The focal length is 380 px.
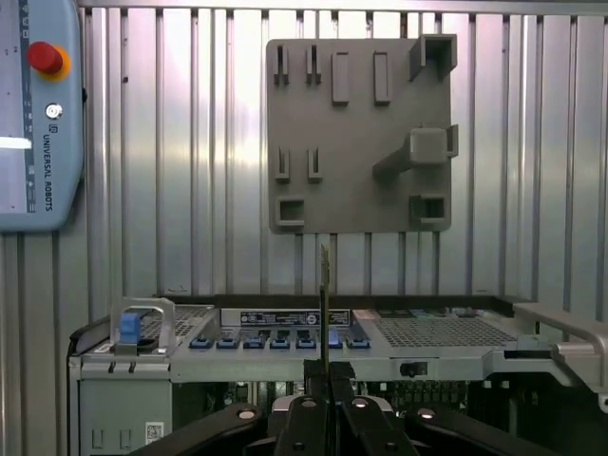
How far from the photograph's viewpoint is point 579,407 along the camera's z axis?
318 millimetres

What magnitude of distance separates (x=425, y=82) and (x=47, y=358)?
1.759ft

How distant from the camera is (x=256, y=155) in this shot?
42.9cm

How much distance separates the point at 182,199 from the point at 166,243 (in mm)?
54

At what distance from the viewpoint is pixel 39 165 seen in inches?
15.36

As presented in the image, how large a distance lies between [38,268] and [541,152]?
597 millimetres

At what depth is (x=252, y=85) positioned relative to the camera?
427mm

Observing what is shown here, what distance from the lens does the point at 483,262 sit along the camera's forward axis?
43.7 centimetres

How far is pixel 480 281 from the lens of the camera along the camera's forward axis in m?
0.44

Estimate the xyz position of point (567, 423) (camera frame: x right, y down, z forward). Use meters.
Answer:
(0.236, 0.169, 0.331)

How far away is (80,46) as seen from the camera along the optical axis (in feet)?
1.33

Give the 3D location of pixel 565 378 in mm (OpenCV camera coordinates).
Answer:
(202, 111, 285)

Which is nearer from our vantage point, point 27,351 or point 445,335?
point 445,335

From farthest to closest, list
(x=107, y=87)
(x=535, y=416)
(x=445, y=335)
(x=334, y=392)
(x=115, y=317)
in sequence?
1. (x=107, y=87)
2. (x=535, y=416)
3. (x=445, y=335)
4. (x=115, y=317)
5. (x=334, y=392)

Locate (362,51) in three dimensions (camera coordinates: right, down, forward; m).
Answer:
(0.067, -0.204, 0.420)

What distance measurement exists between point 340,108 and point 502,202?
0.713 feet

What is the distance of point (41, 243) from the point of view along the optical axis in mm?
426

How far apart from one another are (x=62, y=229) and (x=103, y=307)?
0.10m

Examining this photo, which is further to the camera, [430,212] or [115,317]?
[430,212]

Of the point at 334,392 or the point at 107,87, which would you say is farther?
the point at 107,87

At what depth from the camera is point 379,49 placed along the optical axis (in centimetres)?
41.2

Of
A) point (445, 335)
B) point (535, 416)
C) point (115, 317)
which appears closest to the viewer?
point (115, 317)

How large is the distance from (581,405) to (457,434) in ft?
1.00
